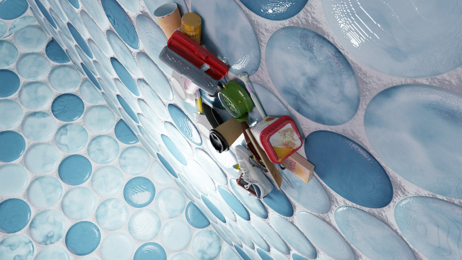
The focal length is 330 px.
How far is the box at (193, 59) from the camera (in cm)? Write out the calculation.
Opposite edges: (168, 39), (223, 78)
Real span across the line of sight ≈ 20.3 cm
Span in pixels = √((223 − 168)² + (78 − 39)²) = 67 px
Distance = focal length × real span ÷ span in pixels = 330 × 20.3 ÷ 67 = 100.0 cm
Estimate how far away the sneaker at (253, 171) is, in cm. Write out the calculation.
Opposite edges: (234, 148), (266, 195)
Real span across the line of sight ≈ 23.1 cm
Span in pixels = √((266 − 234)² + (195 − 148)²) = 57 px
Distance = focal length × real span ÷ span in pixels = 330 × 23.1 ÷ 57 = 133.7 cm
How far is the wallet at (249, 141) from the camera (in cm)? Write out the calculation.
Opposite edges: (242, 121), (257, 162)
Real span across the line of sight ≈ 14.6 cm
Span in pixels = √((257 − 242)² + (162 − 121)²) = 44 px
Distance = focal length × real span ÷ span in pixels = 330 × 14.6 ÷ 44 = 109.5 cm
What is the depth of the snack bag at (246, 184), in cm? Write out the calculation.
Opposite edges: (233, 167), (261, 198)
Real span across the line of sight ≈ 18.5 cm
Span in pixels = √((261 − 233)² + (198 − 167)²) = 42 px
Distance = focal length × real span ÷ span in pixels = 330 × 18.5 ÷ 42 = 145.4 cm
